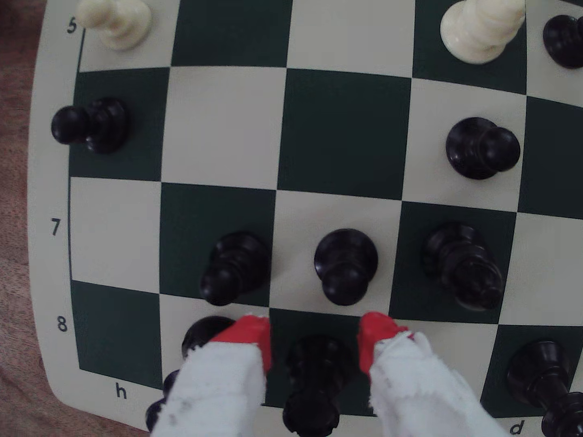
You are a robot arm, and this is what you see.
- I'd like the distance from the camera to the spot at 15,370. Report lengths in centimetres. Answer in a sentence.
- The depth is 17.2 centimetres.
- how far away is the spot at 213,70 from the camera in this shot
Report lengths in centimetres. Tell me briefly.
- 14.1 centimetres.
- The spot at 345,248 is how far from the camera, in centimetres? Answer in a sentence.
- The spot at 345,248 sits about 13.7 centimetres away.
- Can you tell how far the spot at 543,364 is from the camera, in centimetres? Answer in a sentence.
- I'd say 13.4 centimetres.
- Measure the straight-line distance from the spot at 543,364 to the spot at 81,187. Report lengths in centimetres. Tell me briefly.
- ~16.0 centimetres
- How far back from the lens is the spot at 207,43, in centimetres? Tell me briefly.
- 14.1 centimetres from the camera.
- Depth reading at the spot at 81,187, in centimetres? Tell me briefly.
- Close to 15.2 centimetres.
